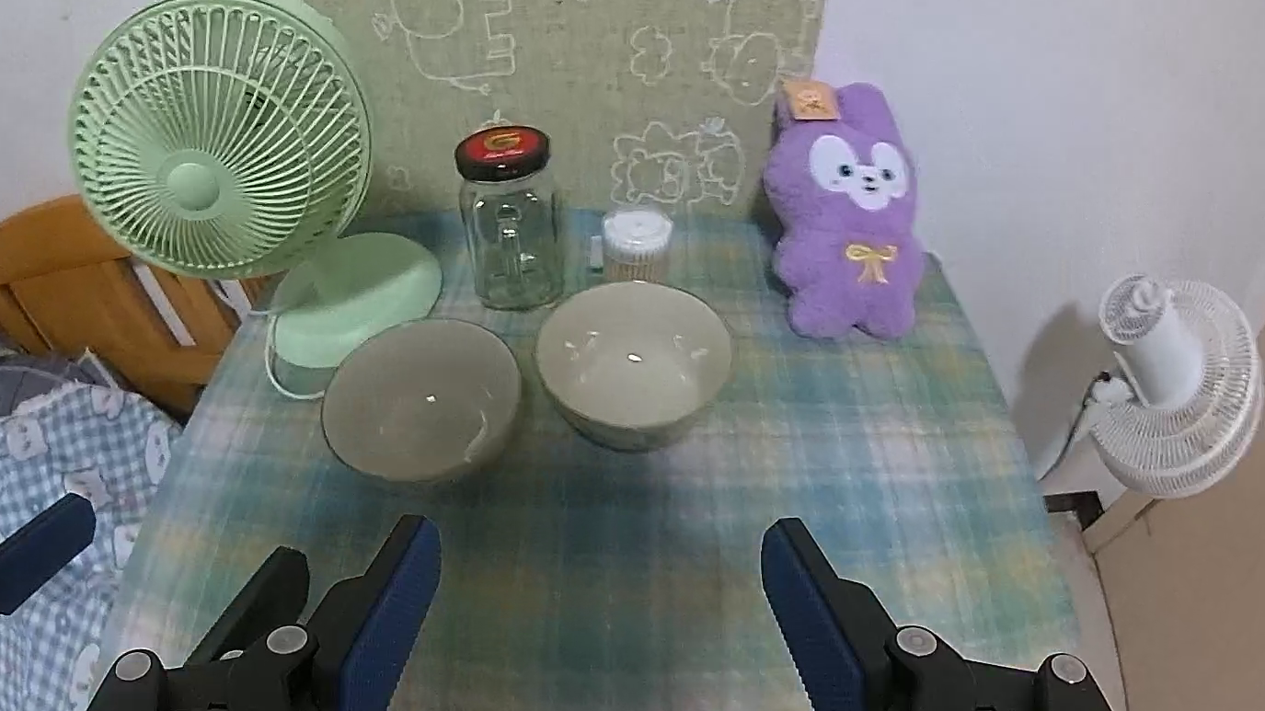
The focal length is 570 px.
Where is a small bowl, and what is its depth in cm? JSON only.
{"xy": [631, 358], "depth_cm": 39.4}
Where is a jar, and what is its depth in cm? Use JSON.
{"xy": [509, 212], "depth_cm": 39.5}
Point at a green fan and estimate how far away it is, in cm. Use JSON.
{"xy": [223, 138], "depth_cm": 23.9}
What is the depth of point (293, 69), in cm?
23.6
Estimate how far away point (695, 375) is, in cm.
37.6
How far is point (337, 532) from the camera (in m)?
0.340
